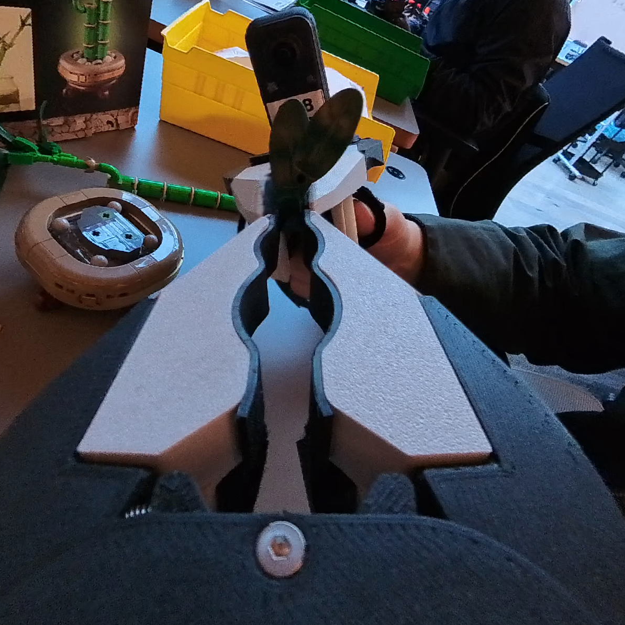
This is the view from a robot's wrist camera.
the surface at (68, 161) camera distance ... 331 mm.
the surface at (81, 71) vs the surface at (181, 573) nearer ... The surface at (181, 573).
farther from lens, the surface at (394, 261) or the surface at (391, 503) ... The surface at (394, 261).
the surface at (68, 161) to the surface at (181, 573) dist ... 373 mm.
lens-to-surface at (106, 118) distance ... 408 mm.
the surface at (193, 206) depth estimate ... 407 mm.
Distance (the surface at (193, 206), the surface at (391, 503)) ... 392 mm.
